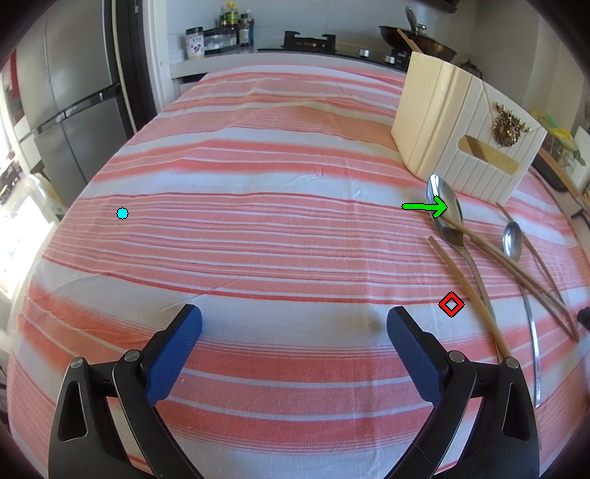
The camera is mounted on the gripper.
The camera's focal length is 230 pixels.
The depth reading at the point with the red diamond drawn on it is 0.121 m.
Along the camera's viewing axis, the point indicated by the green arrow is 0.158 m out.
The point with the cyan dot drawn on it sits 0.154 m from the camera.
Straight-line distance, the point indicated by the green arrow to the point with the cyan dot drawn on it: 0.271 m.
